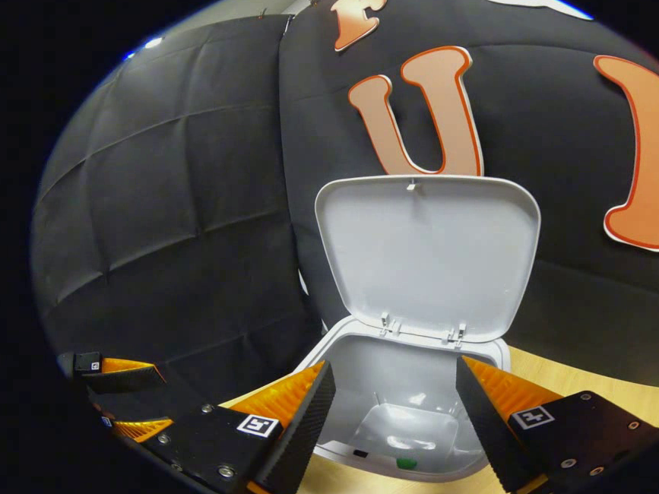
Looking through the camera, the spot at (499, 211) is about 19cm away.
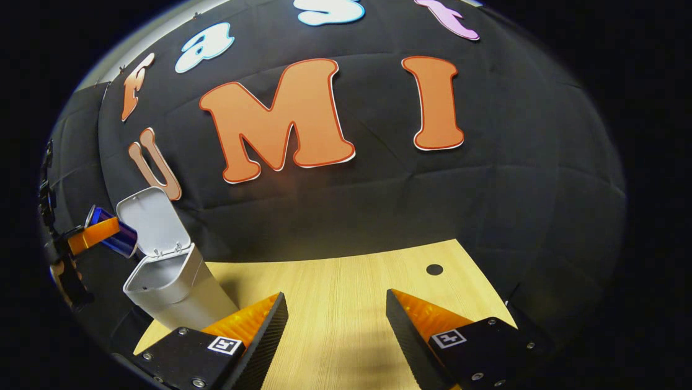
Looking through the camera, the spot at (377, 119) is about 56cm away.
